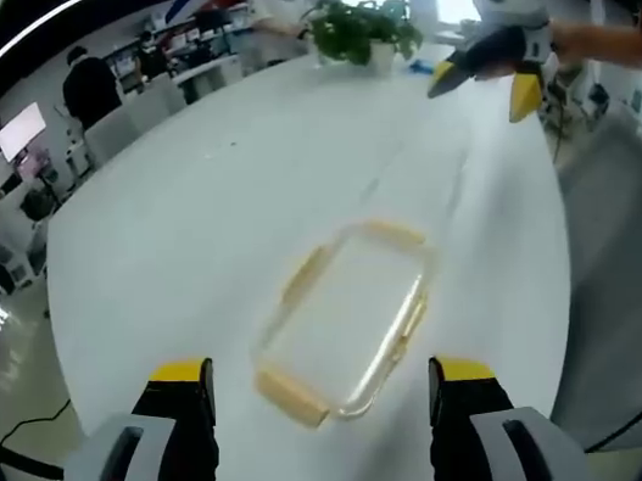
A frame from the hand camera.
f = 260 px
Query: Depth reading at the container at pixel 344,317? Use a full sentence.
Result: The container at pixel 344,317 sits 8.6 inches from the camera.
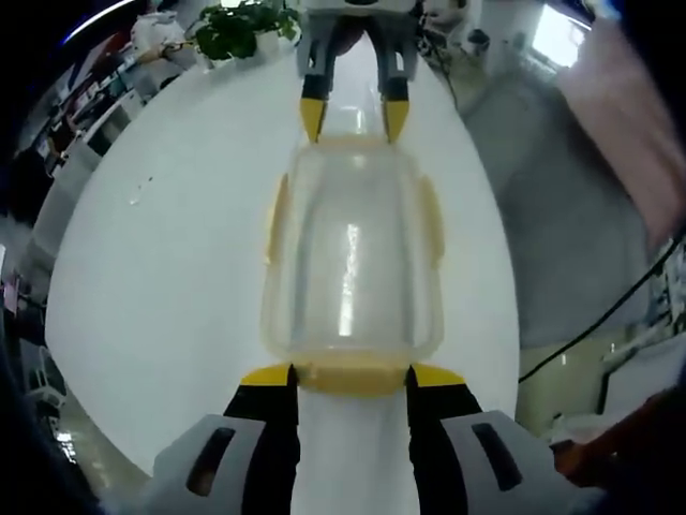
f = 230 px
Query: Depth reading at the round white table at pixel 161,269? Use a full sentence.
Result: The round white table at pixel 161,269 sits 8.9 inches from the camera.
